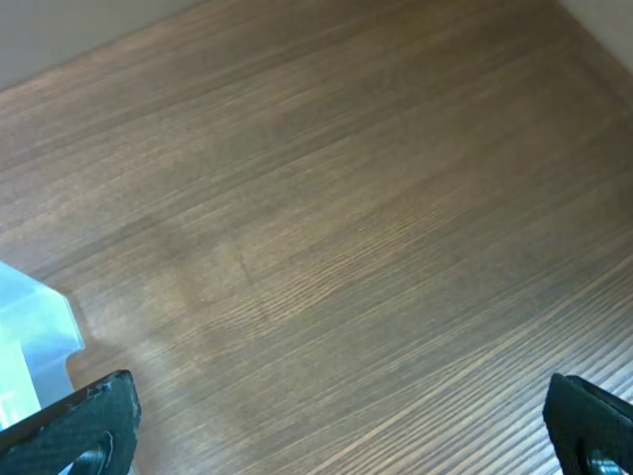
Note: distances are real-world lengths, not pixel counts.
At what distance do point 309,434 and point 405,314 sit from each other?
0.433 feet

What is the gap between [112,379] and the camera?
8.9 cm

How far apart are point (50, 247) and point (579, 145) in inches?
21.50

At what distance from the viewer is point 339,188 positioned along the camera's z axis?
1.421 feet

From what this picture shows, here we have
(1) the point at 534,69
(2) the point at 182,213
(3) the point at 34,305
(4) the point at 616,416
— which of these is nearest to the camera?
(4) the point at 616,416

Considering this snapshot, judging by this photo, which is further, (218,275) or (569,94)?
(569,94)

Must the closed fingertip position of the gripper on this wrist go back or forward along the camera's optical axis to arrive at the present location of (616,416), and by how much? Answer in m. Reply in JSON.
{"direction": "back", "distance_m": 0.026}

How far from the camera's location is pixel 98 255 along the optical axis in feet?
1.397

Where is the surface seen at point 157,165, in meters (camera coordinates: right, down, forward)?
(-0.162, -0.074, 0.454)

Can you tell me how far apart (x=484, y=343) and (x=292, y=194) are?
231mm

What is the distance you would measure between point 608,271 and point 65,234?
1.730ft

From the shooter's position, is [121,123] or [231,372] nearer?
[231,372]

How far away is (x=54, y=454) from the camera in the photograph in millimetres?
71

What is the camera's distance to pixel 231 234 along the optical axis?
16.70 inches

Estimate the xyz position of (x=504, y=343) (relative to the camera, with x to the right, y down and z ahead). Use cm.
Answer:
(17.0, 9.6, 37.3)

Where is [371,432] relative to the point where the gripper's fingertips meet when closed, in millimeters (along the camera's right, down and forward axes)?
(39, 130, 263)

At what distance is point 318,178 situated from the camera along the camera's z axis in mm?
438

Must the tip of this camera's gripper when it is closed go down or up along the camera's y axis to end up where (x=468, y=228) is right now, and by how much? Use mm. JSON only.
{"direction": "up", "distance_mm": 43}

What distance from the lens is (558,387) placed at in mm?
88

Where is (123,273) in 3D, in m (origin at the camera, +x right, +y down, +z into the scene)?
(-0.181, 0.034, 0.418)

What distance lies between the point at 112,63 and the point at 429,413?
0.497 metres

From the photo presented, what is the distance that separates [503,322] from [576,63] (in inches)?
12.59

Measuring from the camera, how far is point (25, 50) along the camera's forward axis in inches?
18.63

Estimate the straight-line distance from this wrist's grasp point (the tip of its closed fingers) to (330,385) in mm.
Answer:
293

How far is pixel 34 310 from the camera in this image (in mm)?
381

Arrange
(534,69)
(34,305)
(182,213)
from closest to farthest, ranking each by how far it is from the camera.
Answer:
(34,305)
(182,213)
(534,69)

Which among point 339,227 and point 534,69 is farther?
point 534,69
